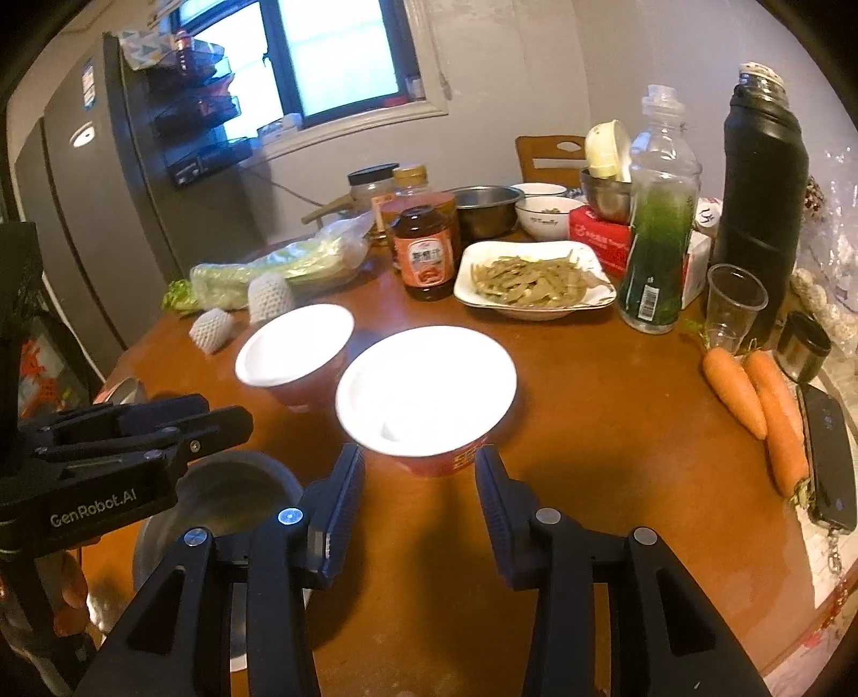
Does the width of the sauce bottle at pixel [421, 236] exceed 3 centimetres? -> Yes.
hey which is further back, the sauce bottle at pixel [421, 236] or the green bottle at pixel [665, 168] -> The sauce bottle is further away.
